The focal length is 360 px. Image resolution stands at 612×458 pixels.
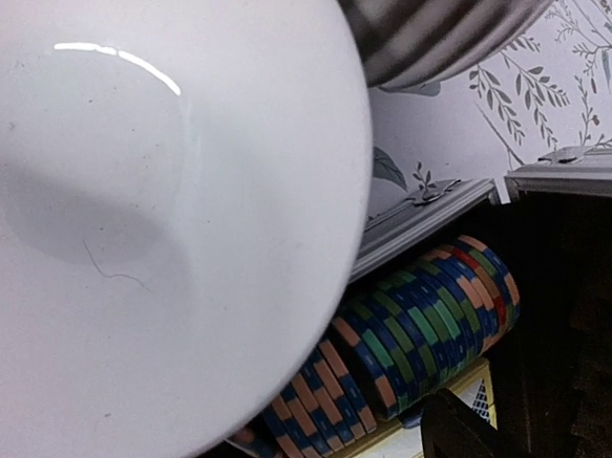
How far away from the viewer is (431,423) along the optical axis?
0.089 metres

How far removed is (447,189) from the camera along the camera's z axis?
0.120 metres

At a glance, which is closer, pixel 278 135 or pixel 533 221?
pixel 278 135

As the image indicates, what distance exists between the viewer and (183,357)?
0.064 metres

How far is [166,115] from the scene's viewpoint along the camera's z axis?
87 mm

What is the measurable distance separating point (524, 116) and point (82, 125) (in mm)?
179

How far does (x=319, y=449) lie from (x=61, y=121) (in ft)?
0.368

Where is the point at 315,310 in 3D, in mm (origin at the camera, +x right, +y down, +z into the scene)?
(2, 13, 57)

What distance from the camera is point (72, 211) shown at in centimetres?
8.7

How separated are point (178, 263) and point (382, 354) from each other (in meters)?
0.057

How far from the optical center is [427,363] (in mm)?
85

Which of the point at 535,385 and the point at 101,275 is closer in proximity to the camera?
the point at 101,275

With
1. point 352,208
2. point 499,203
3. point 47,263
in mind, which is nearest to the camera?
point 352,208

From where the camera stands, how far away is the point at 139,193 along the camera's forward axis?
0.303 ft

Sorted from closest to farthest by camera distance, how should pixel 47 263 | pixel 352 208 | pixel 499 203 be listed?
pixel 352 208
pixel 47 263
pixel 499 203

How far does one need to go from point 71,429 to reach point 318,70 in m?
0.079

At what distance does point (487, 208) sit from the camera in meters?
0.101

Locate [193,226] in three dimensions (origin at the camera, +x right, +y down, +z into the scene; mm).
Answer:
(-29, -1, 88)

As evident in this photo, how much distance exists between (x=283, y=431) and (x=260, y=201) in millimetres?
55

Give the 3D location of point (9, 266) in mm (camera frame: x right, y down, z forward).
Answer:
(-77, 10, 70)

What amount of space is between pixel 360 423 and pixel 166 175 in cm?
8.4

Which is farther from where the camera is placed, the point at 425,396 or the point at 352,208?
the point at 425,396

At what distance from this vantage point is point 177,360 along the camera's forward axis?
2.51 inches
